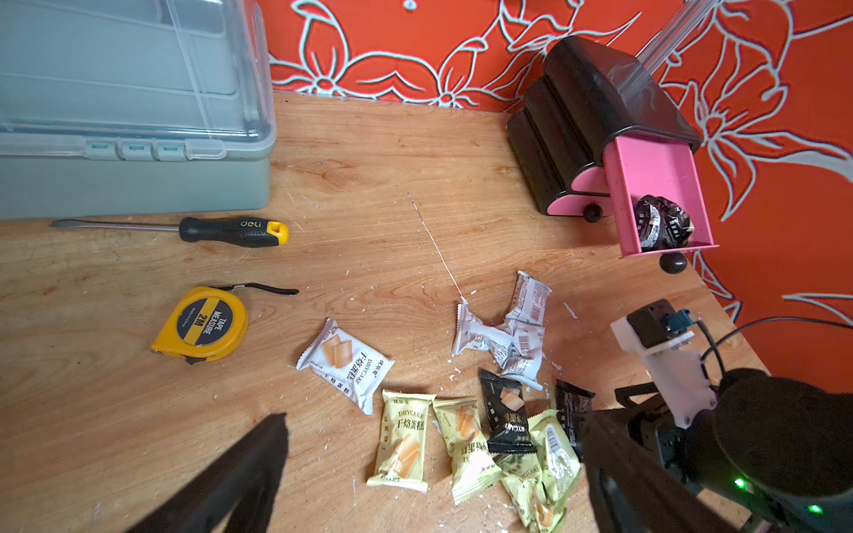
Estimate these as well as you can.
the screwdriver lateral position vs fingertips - Left 18.9 centimeters.
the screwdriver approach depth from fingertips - 22.9 centimeters.
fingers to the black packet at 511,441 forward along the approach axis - 13.1 centimeters.
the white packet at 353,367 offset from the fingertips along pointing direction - 15.2 centimeters.
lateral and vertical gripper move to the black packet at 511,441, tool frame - Right 8.2 centimeters, down 20.7 centimeters.
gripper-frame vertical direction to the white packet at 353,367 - Down.
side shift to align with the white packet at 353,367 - Left 7.4 centimeters.
